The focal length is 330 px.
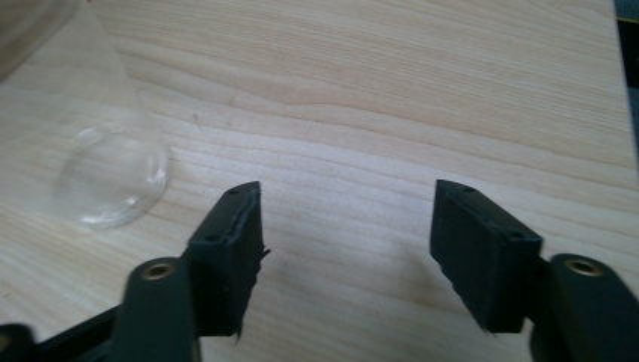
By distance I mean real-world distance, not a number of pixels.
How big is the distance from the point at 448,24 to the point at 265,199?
0.449 feet

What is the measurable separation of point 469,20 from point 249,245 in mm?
172

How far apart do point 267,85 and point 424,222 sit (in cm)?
9.5

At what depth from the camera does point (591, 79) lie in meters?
0.154

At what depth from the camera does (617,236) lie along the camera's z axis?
0.383 feet

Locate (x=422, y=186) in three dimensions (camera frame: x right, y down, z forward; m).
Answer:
(0.041, 0.002, 0.128)

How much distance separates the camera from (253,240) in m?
0.084

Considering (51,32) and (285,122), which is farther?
(51,32)

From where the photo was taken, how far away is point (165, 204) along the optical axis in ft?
0.416

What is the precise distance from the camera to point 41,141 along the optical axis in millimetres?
143

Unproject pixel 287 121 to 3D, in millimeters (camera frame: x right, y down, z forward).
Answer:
(-14, -26, 145)

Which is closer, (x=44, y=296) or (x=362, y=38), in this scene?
(x=44, y=296)

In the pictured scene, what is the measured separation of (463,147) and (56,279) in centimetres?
16.1

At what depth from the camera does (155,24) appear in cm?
18.1

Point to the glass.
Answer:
(106,169)

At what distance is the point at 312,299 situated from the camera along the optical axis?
0.356ft

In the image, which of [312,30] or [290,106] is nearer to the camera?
[290,106]

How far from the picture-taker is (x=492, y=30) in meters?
0.172
